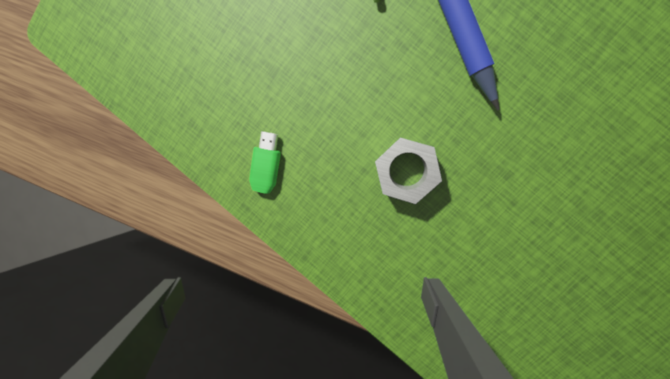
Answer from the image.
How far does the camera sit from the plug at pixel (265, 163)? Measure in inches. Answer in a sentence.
Along the camera's viewing axis, the plug at pixel (265, 163) is 7.8 in out.
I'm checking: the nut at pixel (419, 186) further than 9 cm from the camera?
Yes.
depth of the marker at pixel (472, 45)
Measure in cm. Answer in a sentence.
The camera is separated from the marker at pixel (472, 45) by 16.6 cm.
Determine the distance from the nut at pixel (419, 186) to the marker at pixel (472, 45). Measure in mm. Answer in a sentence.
A straight line from the nut at pixel (419, 186) to the marker at pixel (472, 45) would be 77 mm long.
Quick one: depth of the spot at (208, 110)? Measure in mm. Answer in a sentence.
From where the picture was taken, the spot at (208, 110) is about 208 mm away.
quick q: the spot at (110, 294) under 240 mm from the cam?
No.
